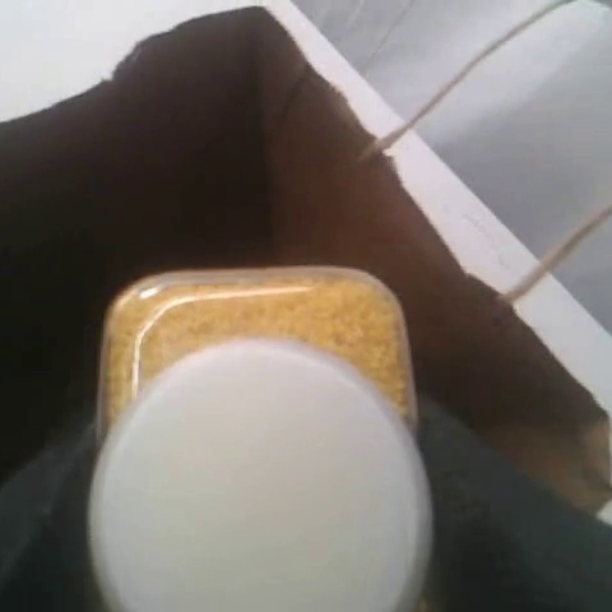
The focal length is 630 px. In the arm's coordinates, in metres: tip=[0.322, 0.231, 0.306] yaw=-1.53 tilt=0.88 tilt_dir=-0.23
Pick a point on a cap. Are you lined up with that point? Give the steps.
Cap: pixel (259, 478)
Spot straight below the gripper: (252, 455)
Gap right in the image: about -0.016 m
Gap up in the image: about -0.012 m
Image right, in the arm's axes = (cos(yaw), sin(yaw)) = (cos(-1.53), sin(-1.53)) = (0.041, -0.999)
Image up, in the arm's axes = (-sin(yaw), cos(yaw)) = (0.999, 0.041)
Move = gap right * image right + gap up * image up = -0.016 * (0.041, -0.999) + (-0.012) * (0.999, 0.041) = (-0.013, 0.015) m
Goal = tip + move = (0.322, 0.231) + (-0.013, 0.015) = (0.309, 0.246) m
Length of the move = sqrt((-0.013)^2 + 0.015^2) = 0.01985 m
Lined up (within 0.02 m)? 0.01985 < 0.02, so yes
